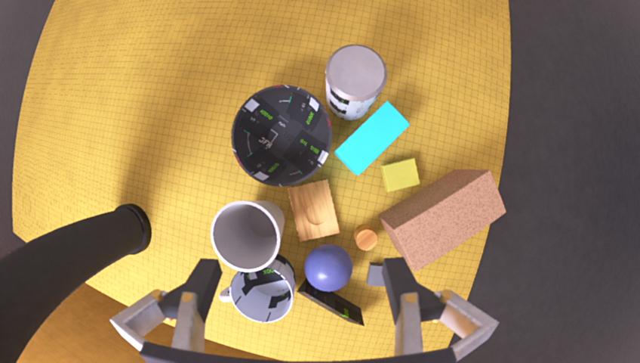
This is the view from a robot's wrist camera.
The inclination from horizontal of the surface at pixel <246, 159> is 71°.
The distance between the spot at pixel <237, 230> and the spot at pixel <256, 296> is 11.4 centimetres.
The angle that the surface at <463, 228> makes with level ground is 0°.
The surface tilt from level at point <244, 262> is 83°.
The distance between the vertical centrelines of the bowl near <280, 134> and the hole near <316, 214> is 11.4 centimetres.
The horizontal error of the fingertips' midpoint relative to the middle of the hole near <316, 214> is 2.1 centimetres.
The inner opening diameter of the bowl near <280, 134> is 12.0 centimetres.
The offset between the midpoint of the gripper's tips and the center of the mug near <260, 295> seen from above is 13.9 centimetres.
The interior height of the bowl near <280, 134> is 6.0 centimetres.
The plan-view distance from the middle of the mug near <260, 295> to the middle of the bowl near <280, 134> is 20.6 centimetres.
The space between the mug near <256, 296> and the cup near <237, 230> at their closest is 0.7 centimetres.
